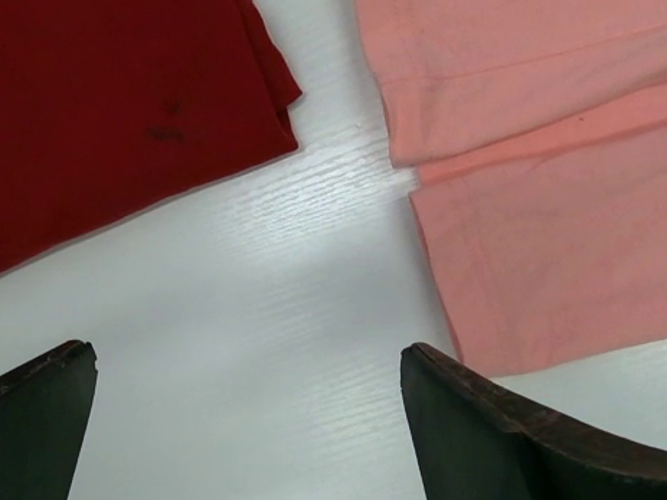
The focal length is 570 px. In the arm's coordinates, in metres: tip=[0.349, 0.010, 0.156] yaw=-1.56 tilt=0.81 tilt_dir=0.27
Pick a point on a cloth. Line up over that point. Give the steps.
Cloth: at (10, 91)
Where the gripper would land: (327, 289)
Gap right in the image ≈ -0.157 m
Gap up in the image ≈ 0.101 m
Image right, in the arm's axes = (cos(yaw), sin(yaw)) = (cos(-1.56), sin(-1.56)) = (0.011, -1.000)
Image up, in the arm's axes = (-sin(yaw), cos(yaw)) = (1.000, 0.011)
Move = gap right · image right + gap up · image up = -0.157 · (0.011, -1.000) + 0.101 · (1.000, 0.011) = (0.099, 0.158) m
Target = tip + move = (0.349, 0.010) + (0.099, 0.158) = (0.448, 0.168) m
Distance to move = √(0.099² + 0.158²) = 0.186 m
Lined up already (within 0.02 m)? 0.186 ≥ 0.02, so no
